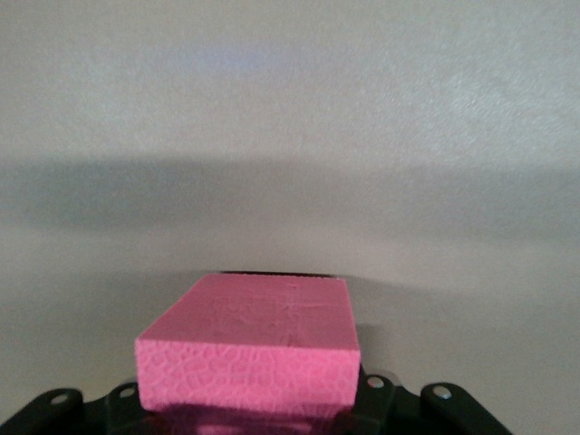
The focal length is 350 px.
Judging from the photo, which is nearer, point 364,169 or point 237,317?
point 237,317

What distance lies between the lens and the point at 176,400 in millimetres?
95

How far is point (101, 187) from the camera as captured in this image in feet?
0.503

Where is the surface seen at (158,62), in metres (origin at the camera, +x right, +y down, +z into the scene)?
(-0.054, -0.063, 0.141)

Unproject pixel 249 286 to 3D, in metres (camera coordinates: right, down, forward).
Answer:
(-0.017, 0.027, 0.138)

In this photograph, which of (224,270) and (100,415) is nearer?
(100,415)

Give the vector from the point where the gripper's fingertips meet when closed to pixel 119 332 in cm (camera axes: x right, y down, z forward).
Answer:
(-7.2, -0.5, 0.3)

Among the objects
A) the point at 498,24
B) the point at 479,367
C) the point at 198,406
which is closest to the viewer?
the point at 198,406

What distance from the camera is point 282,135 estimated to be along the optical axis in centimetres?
14.4

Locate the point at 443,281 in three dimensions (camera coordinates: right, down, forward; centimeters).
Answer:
(6.6, 2.7, 15.3)

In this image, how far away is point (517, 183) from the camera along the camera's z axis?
0.143 metres

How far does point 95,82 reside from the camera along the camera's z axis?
0.145 meters

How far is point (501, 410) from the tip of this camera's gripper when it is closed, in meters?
0.114

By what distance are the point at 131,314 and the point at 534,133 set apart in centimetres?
19.1

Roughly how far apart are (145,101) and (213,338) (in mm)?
104

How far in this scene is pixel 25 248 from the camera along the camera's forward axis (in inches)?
6.36

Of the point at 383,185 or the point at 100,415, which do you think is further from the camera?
the point at 383,185

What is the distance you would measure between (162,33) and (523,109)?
14.7cm

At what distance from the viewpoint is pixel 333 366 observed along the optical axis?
91 mm

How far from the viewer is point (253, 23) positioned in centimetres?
13.7

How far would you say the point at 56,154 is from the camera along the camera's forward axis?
152mm

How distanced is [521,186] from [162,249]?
15.6cm

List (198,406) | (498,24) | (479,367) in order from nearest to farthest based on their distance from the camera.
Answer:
1. (198,406)
2. (498,24)
3. (479,367)

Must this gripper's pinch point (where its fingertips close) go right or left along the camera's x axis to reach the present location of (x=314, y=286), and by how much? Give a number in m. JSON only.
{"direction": "right", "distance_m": 0.020}

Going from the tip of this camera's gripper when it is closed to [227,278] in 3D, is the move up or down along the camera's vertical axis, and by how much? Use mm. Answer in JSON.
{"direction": "up", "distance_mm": 34}

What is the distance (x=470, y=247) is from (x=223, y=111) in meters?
0.119

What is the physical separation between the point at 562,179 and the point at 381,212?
0.243ft
